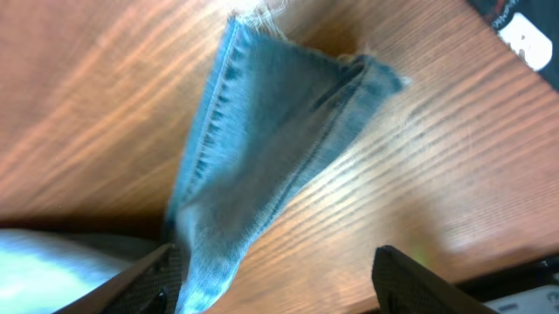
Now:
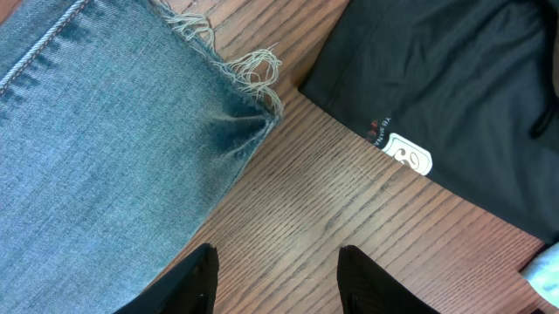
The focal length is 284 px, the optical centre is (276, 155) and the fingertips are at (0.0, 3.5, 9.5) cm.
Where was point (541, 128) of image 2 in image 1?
out of view
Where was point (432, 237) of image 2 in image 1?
[517, 142]
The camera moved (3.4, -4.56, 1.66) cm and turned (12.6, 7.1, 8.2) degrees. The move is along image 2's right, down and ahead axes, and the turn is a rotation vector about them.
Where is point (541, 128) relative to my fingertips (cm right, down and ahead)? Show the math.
Same point in image 1: out of view, so can't triangulate
Depth: about 17.7 cm
Right of the camera: about 16.7 cm
Down from the camera: about -1.7 cm
Offset = (right, down, depth) - fingertips = (16.7, -1.7, 17.7) - (0.0, 3.5, 9.5) = (16.7, -5.2, 8.2) cm
If I closed now, would that point be between the fingertips? no
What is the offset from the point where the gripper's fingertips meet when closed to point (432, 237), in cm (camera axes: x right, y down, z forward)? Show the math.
Same point in image 1: (517, 142)
Lens distortion: small
Without the rotation = (517, 142) rotated by (-12.6, -7.1, -8.2) degrees = (463, 174)
Disparity in y = 174 - 237 = -63 px
Pixels from centre = 174 - 155 = 19 px
Depth = (focal length * move down - pixels from centre * move ahead) / disparity = (284 * (-4.56) - 19 * 1.66) / (-63) = (-1295.04 - 31.54) / (-63) = -1326.58 / (-63) = 21.1 cm
Right of the camera = (x - centre x) * depth / focal length = (432 - 276) * 21.1 / 284 = 11.6 cm
Down from the camera = (y - centre y) * depth / focal length = (237 - 155) * 21.1 / 284 = 6.1 cm
Offset = (right, down, depth) - fingertips = (11.6, 6.1, 21.1) - (0.0, 3.5, 9.5) = (11.6, 2.6, 11.6) cm
If I closed now, would that point be between the fingertips? no
